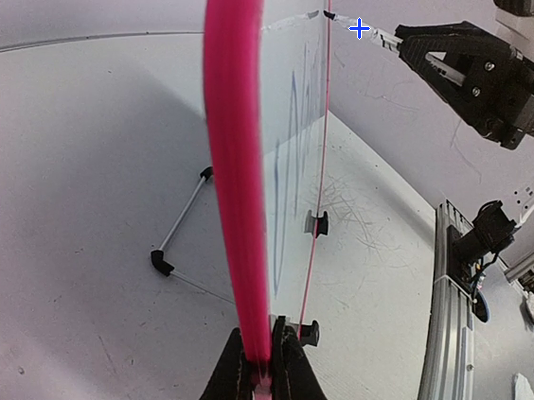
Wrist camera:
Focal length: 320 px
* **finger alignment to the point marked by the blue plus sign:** 0.057 meters right / 0.091 meters up
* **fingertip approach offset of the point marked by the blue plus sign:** 0.138 meters
